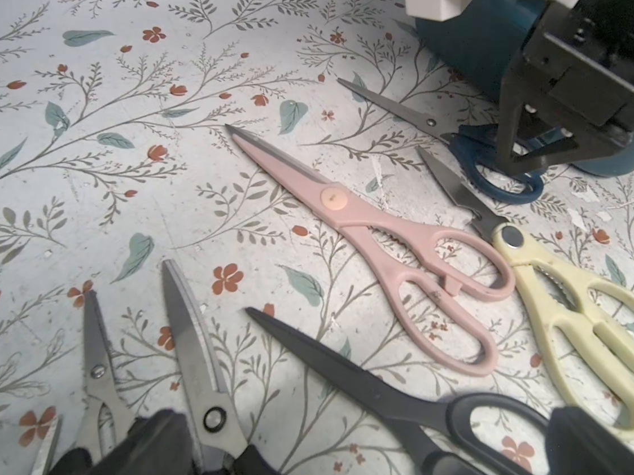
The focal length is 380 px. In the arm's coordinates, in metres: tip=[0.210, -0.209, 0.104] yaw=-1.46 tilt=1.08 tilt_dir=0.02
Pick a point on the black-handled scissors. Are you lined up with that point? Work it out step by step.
Black-handled scissors: at (403, 413)
Spot straight below the gripper: (333, 454)
Gap right in the image ≈ 0.032 m
Gap up in the image ≈ 0.016 m
Image right, in the arm's axes = (cos(yaw), sin(yaw)) = (cos(-1.46), sin(-1.46)) = (0.111, -0.994)
Image up, in the arm's axes = (-sin(yaw), cos(yaw)) = (0.994, 0.111)
Move = gap right * image right + gap up * image up = 0.032 * (0.111, -0.994) + 0.016 * (0.994, 0.111) = (0.019, -0.030) m
New position = tip + move = (0.210, -0.209) + (0.019, -0.030) = (0.229, -0.239) m
Length of the move = sqrt(0.019^2 + (-0.030)^2) = 0.036 m
Lined up (within 0.02 m)? 0.036 >= 0.02, so no
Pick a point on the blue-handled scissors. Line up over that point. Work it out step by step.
Blue-handled scissors: at (471, 143)
Spot straight below the gripper: (333, 454)
Gap right in the image ≈ 0.093 m
Gap up in the image ≈ 0.183 m
Image right, in the arm's axes = (cos(yaw), sin(yaw)) = (cos(-1.46), sin(-1.46)) = (0.111, -0.994)
Image up, in the arm's axes = (-sin(yaw), cos(yaw)) = (0.994, 0.111)
Move = gap right * image right + gap up * image up = 0.093 * (0.111, -0.994) + 0.183 * (0.994, 0.111) = (0.192, -0.072) m
New position = tip + move = (0.210, -0.209) + (0.192, -0.072) = (0.402, -0.281) m
Length of the move = sqrt(0.192^2 + (-0.072)^2) = 0.205 m
Lined up before the move (within 0.02 m)? 0.205 >= 0.02, so no
